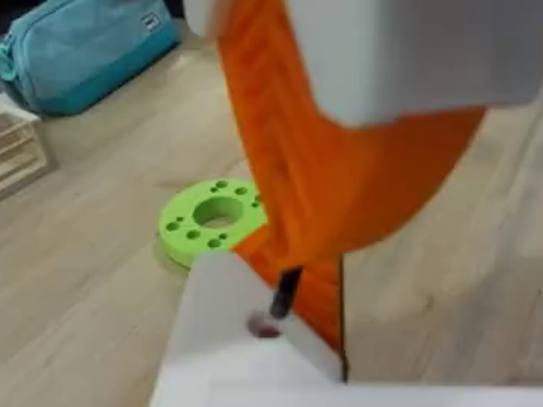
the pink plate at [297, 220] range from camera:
Can't see any pink plate.
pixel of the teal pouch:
[85, 36]
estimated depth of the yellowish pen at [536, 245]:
Not in this picture.
